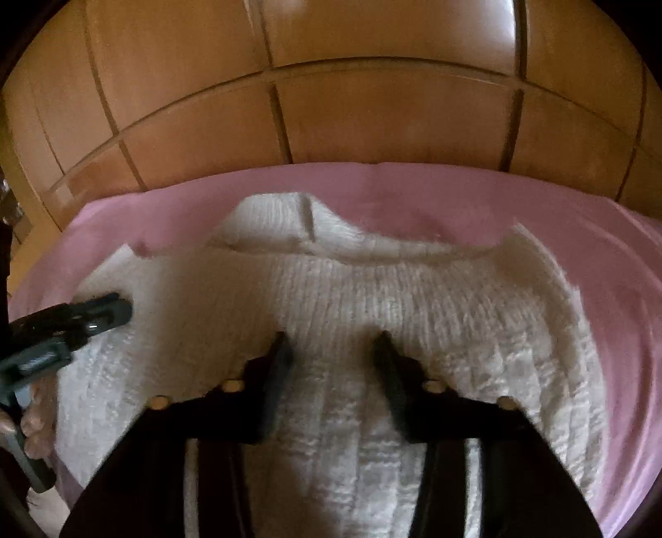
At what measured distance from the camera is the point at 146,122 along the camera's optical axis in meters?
0.317

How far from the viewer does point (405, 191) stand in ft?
1.019

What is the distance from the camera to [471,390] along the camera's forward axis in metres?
0.106

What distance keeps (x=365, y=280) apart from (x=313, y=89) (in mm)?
298

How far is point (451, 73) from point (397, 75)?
7.9cm

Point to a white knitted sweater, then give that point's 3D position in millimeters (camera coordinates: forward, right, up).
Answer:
[372, 298], at (154, 26, -14)

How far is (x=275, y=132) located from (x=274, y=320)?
0.325 meters

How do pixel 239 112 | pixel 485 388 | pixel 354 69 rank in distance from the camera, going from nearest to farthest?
pixel 485 388 → pixel 354 69 → pixel 239 112

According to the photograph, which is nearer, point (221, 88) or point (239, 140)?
point (221, 88)

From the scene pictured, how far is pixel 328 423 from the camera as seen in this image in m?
0.103

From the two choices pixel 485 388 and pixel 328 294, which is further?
pixel 328 294

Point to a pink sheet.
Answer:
(558, 215)

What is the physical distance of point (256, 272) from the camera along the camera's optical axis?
17.7 centimetres

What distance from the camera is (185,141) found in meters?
0.357

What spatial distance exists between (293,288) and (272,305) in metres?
0.018

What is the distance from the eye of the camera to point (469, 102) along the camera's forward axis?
26.6 cm

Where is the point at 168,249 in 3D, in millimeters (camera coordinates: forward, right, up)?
(286, -213, 34)

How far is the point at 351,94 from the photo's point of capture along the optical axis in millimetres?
291

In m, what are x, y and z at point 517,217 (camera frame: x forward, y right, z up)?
(0.261, 0.244, 0.076)
